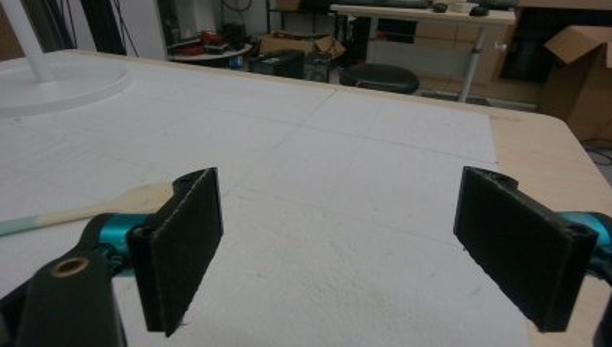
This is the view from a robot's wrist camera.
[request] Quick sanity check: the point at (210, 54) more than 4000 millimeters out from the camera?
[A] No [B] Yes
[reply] [A]
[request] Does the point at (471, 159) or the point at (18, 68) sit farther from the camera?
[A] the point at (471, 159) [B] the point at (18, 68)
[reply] [B]
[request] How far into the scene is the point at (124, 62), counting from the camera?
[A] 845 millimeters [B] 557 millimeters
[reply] [B]
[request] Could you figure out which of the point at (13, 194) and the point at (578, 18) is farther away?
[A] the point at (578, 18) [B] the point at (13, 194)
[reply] [A]
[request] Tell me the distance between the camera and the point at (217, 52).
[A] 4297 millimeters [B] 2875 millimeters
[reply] [B]
